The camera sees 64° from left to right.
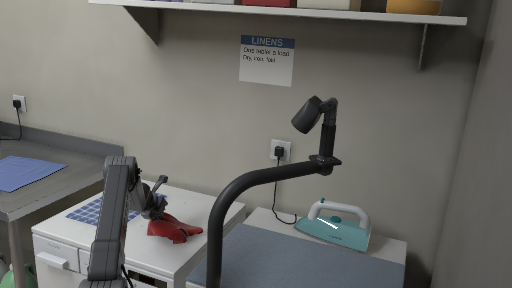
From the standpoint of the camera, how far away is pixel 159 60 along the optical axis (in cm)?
175.8

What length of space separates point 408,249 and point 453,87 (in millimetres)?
628

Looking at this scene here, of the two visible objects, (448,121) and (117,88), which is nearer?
(448,121)

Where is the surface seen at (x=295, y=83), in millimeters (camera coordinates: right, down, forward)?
(151, -231, 1553)

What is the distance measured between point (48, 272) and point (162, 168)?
0.637m

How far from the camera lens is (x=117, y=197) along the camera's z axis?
92.0 cm

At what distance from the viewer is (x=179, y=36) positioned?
169.1 centimetres

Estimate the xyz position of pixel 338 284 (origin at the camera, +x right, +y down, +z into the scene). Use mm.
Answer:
(245, 417, 1205)

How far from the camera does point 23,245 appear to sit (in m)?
2.461

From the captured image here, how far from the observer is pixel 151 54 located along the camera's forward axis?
176.6cm

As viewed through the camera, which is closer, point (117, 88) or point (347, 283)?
point (347, 283)

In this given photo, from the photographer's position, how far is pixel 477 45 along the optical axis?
50.91 inches

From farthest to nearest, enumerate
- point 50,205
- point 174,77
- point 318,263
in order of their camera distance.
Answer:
1. point 50,205
2. point 174,77
3. point 318,263

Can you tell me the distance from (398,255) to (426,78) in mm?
615

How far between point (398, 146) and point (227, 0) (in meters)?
0.785

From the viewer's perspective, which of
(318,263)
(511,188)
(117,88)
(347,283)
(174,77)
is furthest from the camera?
(117,88)

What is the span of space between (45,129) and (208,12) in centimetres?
114.3

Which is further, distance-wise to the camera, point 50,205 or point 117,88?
point 50,205

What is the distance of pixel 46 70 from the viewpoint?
202.3 cm

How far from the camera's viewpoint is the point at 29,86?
209.7cm

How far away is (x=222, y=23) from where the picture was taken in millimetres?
1603

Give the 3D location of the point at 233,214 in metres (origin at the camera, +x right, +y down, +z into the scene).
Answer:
(-0.090, 0.282, 1.628)

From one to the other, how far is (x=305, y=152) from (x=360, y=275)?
53.0 cm
